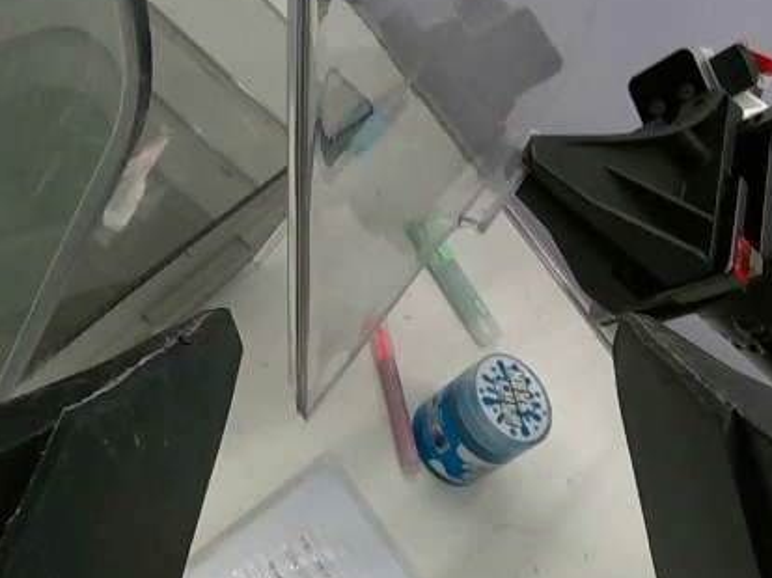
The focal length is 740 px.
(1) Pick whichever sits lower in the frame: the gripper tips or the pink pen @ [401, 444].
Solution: the pink pen @ [401, 444]
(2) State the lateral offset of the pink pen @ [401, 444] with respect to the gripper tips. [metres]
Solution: left 0.026
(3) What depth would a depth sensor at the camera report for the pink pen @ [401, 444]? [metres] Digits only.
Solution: 0.475
